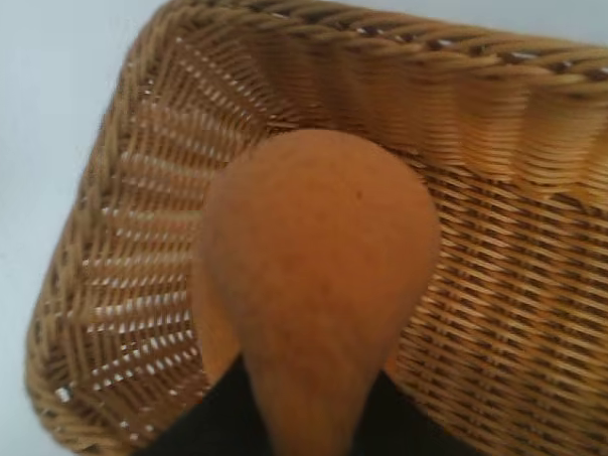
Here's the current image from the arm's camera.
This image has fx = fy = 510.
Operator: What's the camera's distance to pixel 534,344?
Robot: 217 mm.
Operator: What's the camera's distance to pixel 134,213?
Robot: 231 mm.
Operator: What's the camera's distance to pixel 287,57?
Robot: 209 mm.
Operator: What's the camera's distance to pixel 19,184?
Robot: 336 mm.
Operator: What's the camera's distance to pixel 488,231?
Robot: 230 mm.
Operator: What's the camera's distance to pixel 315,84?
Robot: 221 mm.
